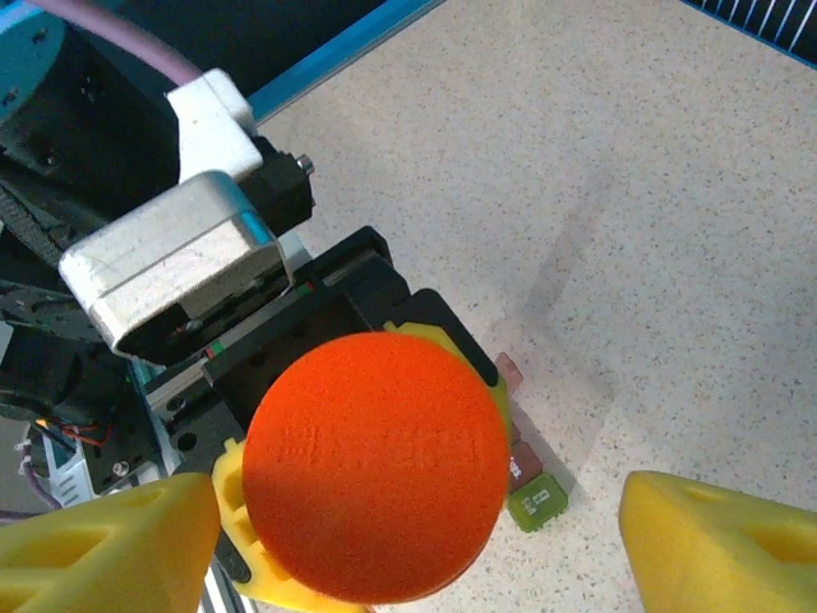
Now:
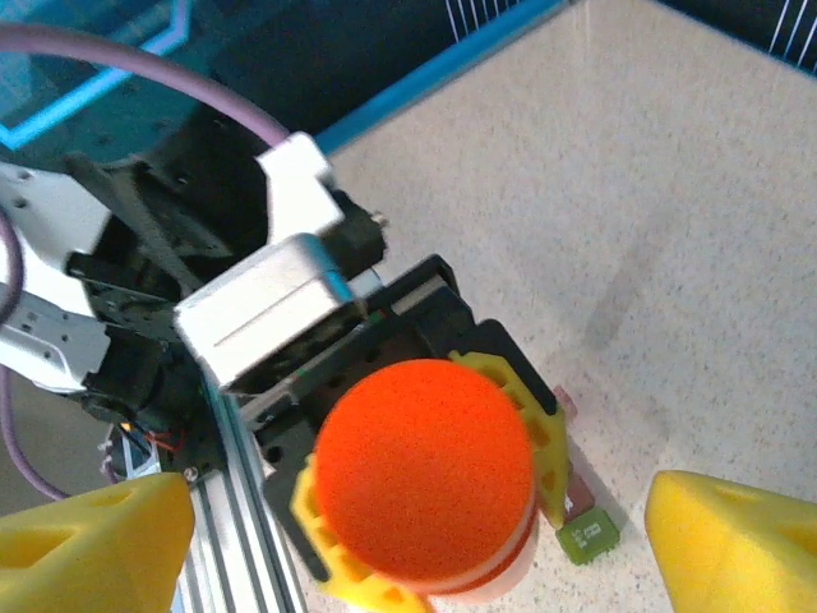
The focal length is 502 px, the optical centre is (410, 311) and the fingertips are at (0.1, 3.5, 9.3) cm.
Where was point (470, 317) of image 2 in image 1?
[405, 287]
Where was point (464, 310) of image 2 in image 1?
[398, 281]
